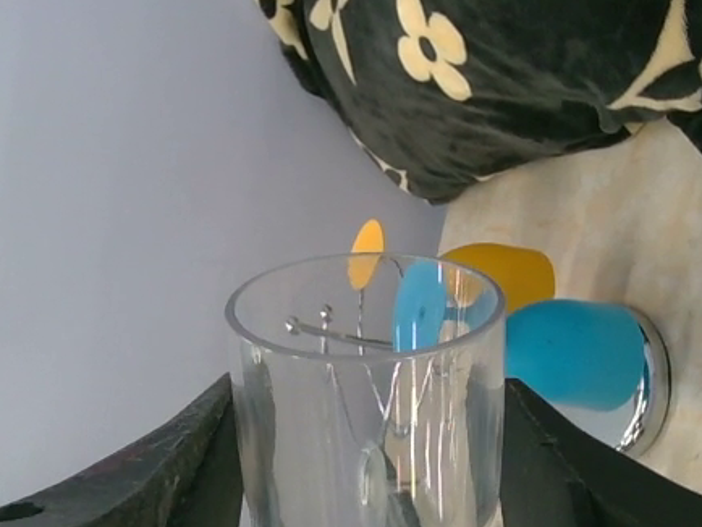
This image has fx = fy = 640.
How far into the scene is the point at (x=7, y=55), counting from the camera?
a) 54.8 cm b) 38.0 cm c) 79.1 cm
c
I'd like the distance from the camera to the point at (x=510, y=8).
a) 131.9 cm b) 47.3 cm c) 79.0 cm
b
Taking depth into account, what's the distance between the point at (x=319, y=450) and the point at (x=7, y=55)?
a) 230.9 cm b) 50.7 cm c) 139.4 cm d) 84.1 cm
d
